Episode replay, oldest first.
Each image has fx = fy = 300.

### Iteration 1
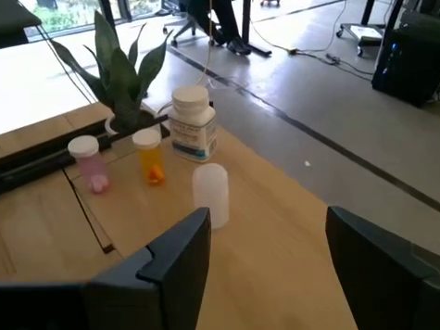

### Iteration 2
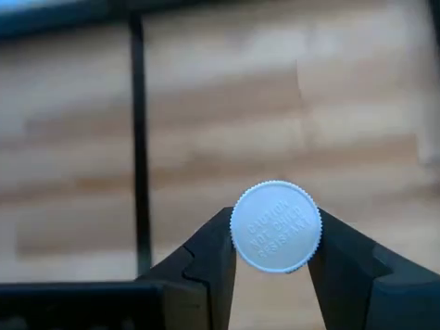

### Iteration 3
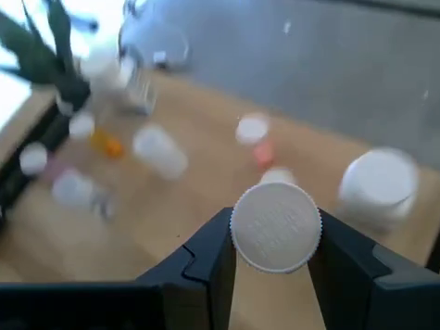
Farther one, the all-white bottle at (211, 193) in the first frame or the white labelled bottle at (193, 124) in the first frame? The white labelled bottle, I'd say.
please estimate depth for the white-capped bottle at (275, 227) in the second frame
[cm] Depth: 8.3 centimetres.
